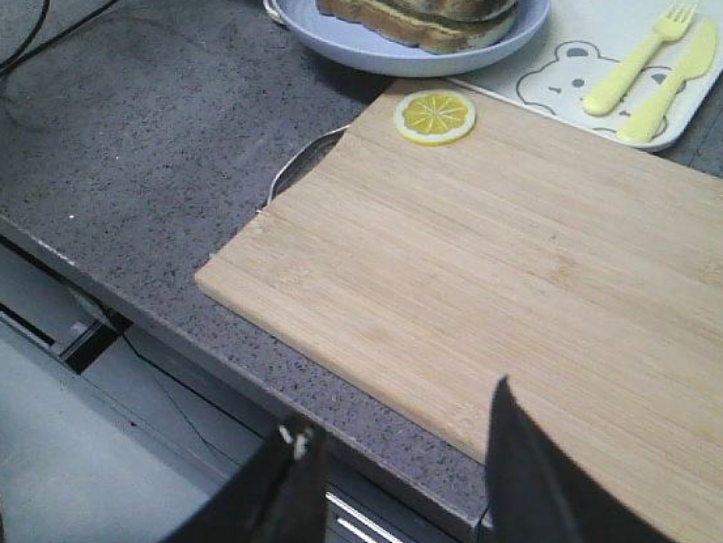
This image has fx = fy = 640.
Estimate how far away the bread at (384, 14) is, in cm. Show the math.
Physical span ≈ 15.7 cm
Endpoints: (316, 3), (505, 34)
Apparent span = √((505 − 316)² + (34 − 3)²) = 192 px
Depth = focal length × physical span ÷ apparent span = 640 × 15.7 ÷ 192 = 52.3 cm
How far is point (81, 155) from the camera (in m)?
0.490
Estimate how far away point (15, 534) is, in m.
1.165
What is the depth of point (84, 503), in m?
1.190
